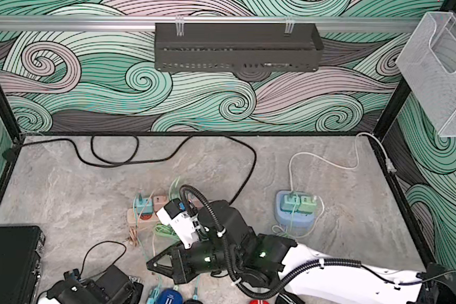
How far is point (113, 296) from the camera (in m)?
0.67
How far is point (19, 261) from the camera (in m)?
0.89
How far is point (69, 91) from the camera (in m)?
1.16
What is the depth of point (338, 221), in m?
1.03
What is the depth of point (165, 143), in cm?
121.5
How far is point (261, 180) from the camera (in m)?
1.12
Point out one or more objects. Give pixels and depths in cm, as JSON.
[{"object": "black power strip cable", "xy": [117, 150], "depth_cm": 120.3}, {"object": "white power strip cable", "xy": [392, 167], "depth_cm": 118.9}]
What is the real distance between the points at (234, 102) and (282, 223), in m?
0.41
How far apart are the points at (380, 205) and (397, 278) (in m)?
0.66
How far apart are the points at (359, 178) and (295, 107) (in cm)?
28.9
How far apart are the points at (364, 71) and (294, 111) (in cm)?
22.7
